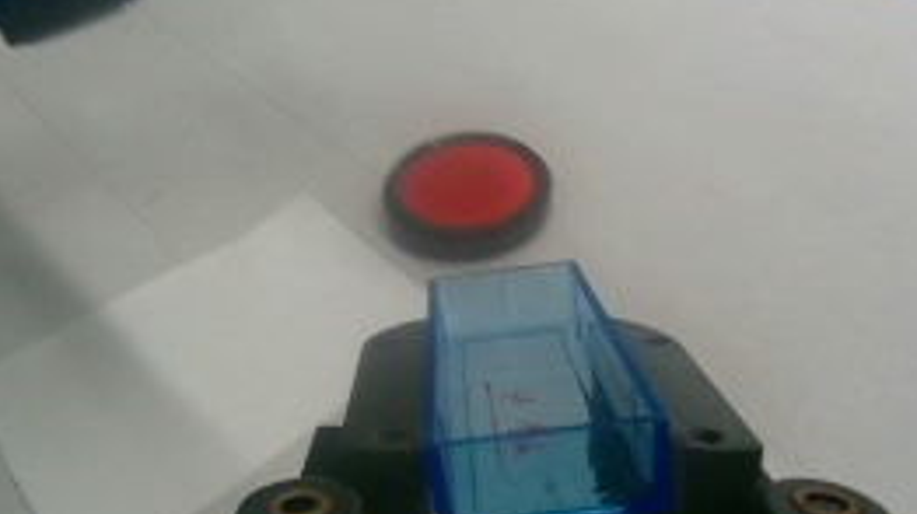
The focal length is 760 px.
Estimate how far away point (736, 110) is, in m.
0.346
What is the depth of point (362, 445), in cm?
7.7
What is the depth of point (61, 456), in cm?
25.6
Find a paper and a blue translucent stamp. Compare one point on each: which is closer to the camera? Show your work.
Paper: at (173, 389), depth: about 27.0 cm
Blue translucent stamp: at (547, 421), depth: about 8.0 cm
Comparison: 8.0 < 27.0
Closer: blue translucent stamp
